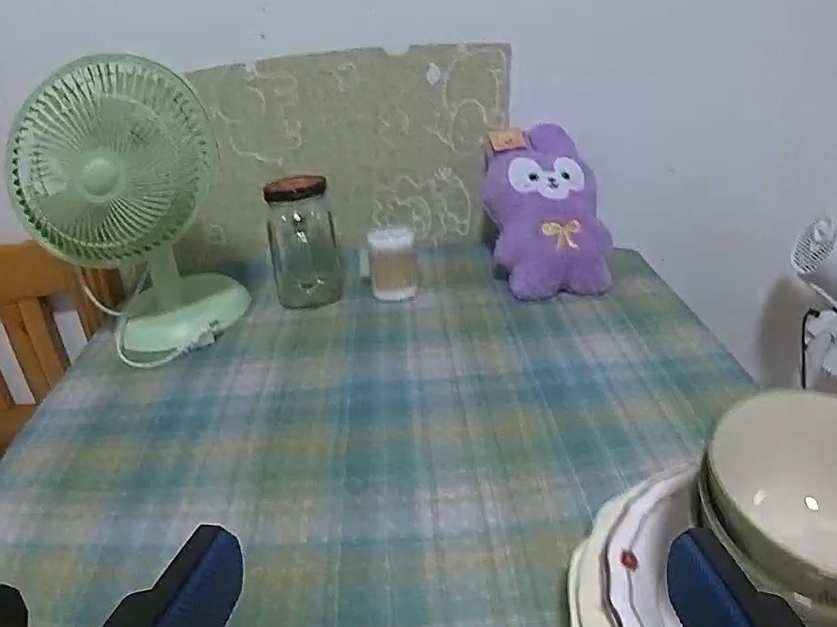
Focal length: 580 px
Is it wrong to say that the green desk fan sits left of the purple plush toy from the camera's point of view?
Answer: no
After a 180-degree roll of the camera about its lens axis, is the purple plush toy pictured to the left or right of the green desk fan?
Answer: left
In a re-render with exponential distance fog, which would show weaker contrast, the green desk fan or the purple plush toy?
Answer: the purple plush toy
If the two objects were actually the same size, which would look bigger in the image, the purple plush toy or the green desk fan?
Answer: the green desk fan
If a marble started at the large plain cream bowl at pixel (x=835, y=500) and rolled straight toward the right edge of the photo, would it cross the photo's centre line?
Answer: no
